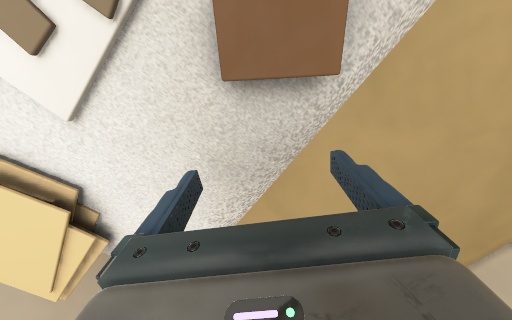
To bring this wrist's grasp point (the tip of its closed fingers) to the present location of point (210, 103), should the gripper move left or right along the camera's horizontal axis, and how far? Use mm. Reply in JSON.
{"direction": "left", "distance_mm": 50}

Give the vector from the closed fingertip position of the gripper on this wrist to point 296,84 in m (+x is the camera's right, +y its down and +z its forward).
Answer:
(0.030, -0.078, 0.011)

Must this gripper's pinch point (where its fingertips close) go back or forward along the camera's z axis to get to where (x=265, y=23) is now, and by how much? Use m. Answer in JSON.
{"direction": "back", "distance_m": 0.033}

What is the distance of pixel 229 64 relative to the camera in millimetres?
141

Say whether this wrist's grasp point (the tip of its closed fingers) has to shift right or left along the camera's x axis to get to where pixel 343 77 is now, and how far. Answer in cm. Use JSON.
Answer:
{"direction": "right", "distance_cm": 7.5}

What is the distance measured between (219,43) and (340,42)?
3.36 inches

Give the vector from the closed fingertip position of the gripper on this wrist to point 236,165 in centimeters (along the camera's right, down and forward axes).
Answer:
(-2.8, -0.3, 4.6)

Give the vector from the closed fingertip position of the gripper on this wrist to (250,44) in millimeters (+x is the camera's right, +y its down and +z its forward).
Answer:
(-10, -91, -28)

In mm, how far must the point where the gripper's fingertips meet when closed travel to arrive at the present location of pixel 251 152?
46

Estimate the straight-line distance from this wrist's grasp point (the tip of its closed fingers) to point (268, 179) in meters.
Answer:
0.080

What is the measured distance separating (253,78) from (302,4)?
0.182 ft

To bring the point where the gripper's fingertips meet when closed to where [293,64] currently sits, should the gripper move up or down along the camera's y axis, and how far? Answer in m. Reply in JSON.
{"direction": "up", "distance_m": 0.079}

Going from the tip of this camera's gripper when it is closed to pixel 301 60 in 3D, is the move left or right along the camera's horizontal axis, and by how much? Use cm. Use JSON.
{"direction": "right", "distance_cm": 2.7}

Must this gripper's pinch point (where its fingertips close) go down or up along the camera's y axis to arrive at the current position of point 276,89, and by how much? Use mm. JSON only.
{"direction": "up", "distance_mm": 74}

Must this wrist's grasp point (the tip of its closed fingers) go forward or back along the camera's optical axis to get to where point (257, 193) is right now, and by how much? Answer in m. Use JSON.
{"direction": "forward", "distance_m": 0.089}

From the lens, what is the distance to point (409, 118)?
3.167 feet

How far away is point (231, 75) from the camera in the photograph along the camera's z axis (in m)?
0.144

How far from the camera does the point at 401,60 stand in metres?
0.857

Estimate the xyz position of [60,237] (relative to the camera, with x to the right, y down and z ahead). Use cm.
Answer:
(-21.9, 8.7, 21.5)

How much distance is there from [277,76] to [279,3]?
0.144 feet
